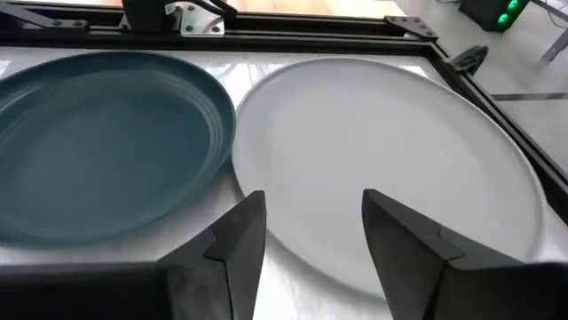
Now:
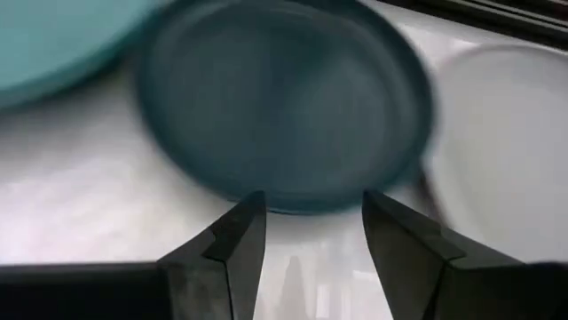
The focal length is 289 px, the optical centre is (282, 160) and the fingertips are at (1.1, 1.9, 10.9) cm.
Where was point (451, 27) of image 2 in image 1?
[262, 57]
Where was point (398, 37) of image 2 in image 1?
[207, 77]
